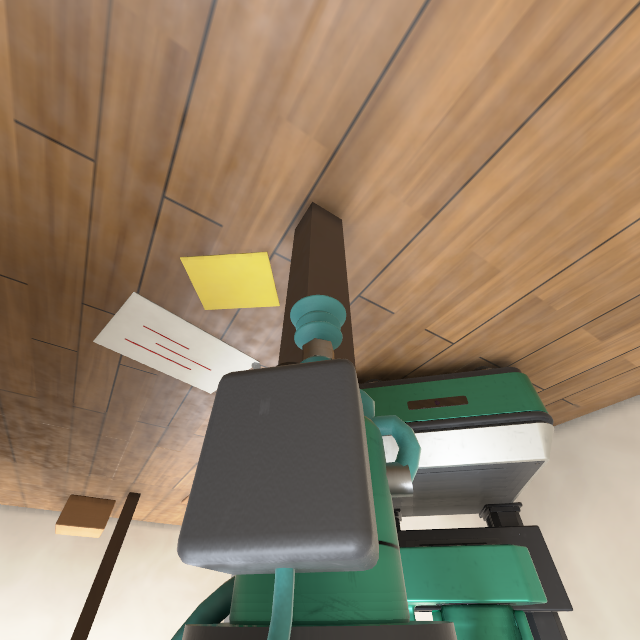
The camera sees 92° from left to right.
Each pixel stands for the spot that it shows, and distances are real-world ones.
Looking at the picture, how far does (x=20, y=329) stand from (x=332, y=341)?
950 mm

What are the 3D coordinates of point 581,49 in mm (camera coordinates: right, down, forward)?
(315, -326, 366)

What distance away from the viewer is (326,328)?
120 millimetres

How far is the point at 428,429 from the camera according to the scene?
712 millimetres

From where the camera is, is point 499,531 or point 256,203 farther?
point 499,531

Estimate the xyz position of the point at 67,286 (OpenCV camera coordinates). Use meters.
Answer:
(-0.529, -0.070, 0.637)

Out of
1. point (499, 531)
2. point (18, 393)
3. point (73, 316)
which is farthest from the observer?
point (18, 393)

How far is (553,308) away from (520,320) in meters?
0.07

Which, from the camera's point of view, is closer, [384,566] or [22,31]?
[384,566]

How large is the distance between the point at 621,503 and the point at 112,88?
149.0 centimetres

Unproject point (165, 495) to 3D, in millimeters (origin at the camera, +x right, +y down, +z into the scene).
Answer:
(-893, 1014, 1757)

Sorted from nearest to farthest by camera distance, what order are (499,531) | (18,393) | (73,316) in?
(73,316) < (499,531) < (18,393)

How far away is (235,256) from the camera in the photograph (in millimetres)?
577

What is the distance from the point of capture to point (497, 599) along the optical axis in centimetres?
58.5

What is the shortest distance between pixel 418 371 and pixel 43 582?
2612 millimetres

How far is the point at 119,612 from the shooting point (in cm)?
192.6

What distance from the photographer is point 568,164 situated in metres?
0.46

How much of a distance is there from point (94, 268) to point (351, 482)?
727mm

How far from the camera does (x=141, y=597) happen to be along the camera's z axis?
2016mm

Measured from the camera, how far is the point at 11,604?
1.73 metres

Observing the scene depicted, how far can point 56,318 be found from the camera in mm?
706

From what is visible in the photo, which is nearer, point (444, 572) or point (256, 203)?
point (256, 203)

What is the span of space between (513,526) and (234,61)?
1186 mm
